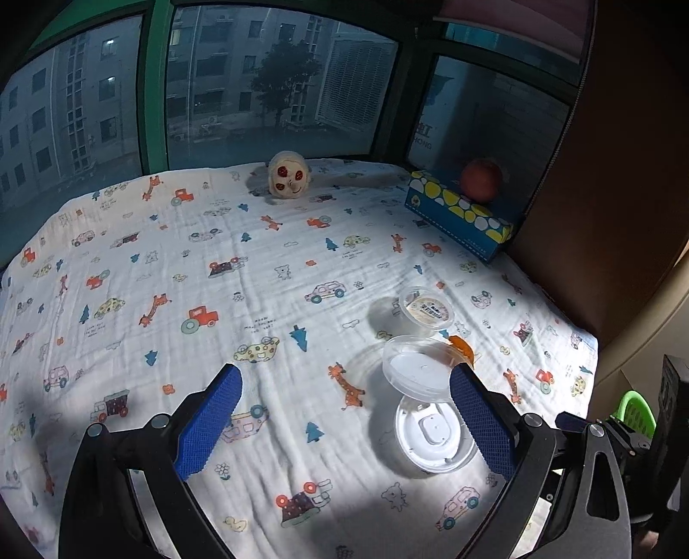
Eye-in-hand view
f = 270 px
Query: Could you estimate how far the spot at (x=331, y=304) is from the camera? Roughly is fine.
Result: Somewhere near 314 mm.
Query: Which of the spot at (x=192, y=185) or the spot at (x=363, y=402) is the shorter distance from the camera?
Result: The spot at (x=363, y=402) is the nearer one.
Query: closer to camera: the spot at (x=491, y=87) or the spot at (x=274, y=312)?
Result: That would be the spot at (x=274, y=312).
